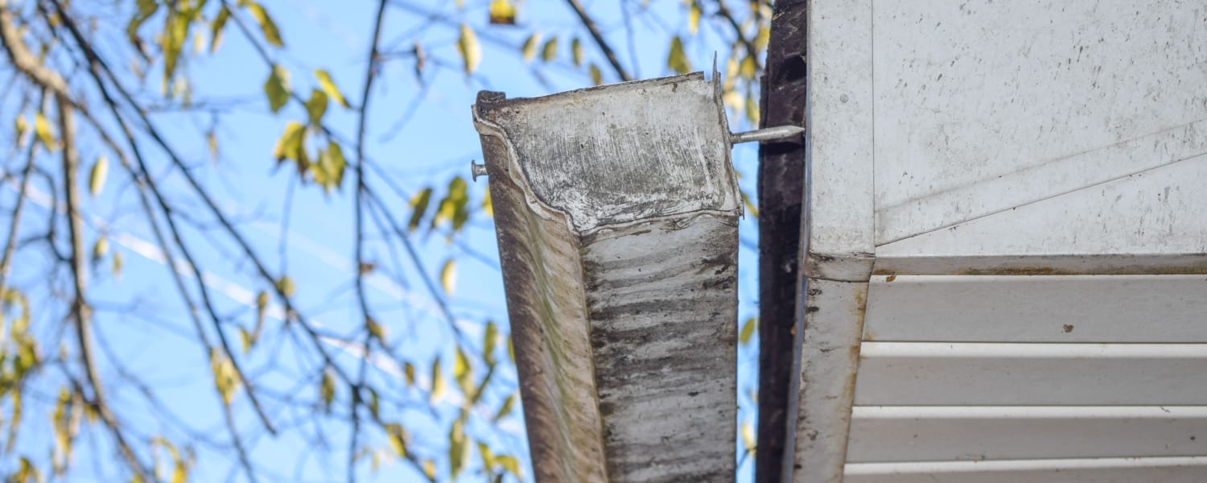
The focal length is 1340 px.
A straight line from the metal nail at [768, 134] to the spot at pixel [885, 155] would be 3 inches long.
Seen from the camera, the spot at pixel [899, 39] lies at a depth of 27 inches.
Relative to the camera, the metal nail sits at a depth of 29 inches.
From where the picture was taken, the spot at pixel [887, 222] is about 26 inches away.
